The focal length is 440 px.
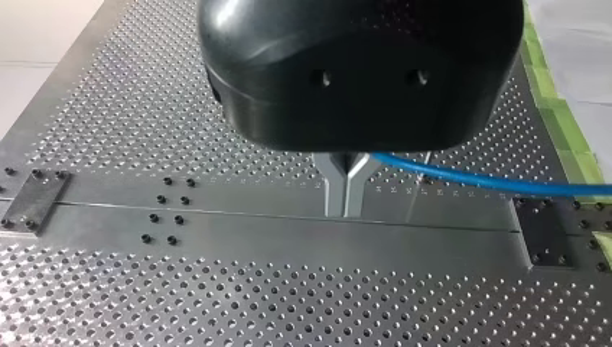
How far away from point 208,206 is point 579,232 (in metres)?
0.457

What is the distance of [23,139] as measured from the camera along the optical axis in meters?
0.623

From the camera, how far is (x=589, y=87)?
0.729 meters

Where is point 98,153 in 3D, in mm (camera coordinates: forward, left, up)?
(607, 292, 46)

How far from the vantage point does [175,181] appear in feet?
1.897

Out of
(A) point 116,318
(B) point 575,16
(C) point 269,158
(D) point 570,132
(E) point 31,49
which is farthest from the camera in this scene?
(B) point 575,16

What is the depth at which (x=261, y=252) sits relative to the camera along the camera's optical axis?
1.675 feet

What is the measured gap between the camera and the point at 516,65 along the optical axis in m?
0.759

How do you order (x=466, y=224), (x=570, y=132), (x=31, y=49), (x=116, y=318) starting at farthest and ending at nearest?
(x=31, y=49) > (x=570, y=132) > (x=466, y=224) > (x=116, y=318)

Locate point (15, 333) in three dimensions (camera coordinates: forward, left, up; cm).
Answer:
(44.4, 30.0, -14.8)

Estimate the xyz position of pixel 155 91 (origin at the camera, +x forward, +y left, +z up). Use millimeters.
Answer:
(697, 247, 151)

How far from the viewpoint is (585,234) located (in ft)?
1.753

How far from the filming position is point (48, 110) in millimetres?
663

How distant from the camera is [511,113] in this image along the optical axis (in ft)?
2.223

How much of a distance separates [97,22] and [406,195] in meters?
0.666

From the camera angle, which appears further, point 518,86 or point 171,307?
point 518,86

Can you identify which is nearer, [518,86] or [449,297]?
[449,297]

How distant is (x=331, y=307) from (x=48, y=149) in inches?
17.68

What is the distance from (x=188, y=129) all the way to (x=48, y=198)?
7.93 inches

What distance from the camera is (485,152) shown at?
0.623 meters

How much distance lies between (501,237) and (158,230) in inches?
16.25

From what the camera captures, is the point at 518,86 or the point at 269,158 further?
the point at 518,86
